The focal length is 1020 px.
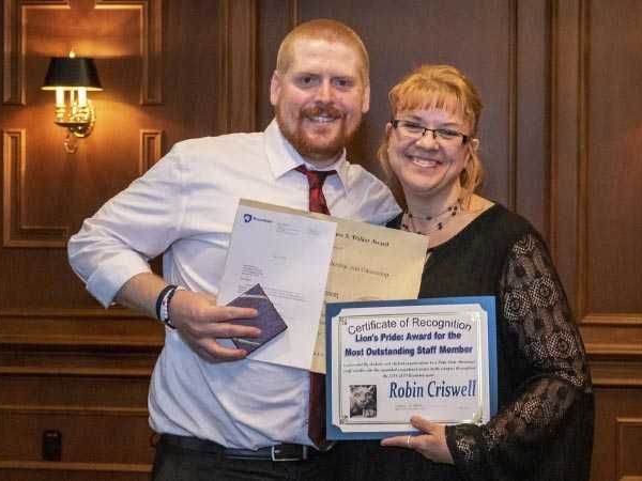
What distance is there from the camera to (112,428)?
410 centimetres

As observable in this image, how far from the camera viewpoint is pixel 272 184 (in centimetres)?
233

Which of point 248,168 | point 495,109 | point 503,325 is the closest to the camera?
point 503,325

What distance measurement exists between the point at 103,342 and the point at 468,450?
96.0 inches

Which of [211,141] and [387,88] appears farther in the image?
[387,88]

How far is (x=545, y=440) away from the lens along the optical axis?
1.94m

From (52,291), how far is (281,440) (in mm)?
2175

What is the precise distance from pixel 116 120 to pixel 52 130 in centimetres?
27

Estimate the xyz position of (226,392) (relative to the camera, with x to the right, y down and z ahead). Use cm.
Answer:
(-21, 33, 224)

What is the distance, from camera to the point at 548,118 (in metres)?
3.94

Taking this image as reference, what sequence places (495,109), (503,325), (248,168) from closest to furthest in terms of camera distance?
1. (503,325)
2. (248,168)
3. (495,109)

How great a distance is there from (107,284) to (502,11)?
7.54 feet

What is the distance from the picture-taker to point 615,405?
12.8 ft

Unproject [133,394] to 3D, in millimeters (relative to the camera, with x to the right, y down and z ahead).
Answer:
(-749, 617, 4086)

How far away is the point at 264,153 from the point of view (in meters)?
2.38

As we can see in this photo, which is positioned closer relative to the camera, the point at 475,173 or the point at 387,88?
the point at 475,173

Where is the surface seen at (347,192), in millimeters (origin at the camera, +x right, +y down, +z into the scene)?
(62, -113, 2411)

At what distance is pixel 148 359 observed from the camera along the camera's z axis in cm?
405

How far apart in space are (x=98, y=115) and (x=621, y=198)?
81.8 inches

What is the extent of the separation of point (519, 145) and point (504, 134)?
74 mm

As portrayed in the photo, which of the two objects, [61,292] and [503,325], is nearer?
[503,325]

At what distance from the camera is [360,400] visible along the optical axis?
199 centimetres

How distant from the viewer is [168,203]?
7.69 feet
